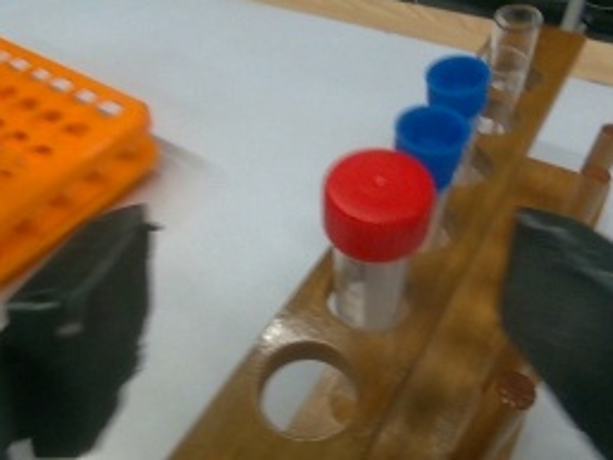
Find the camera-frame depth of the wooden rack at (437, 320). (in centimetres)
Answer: 13.4
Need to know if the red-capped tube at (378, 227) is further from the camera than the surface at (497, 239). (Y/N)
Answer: N
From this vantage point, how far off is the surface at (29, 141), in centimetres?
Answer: 25.0
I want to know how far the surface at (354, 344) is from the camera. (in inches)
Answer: 5.0
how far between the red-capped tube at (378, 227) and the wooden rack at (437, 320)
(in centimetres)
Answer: 5.3
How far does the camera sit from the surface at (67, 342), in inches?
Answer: 2.5
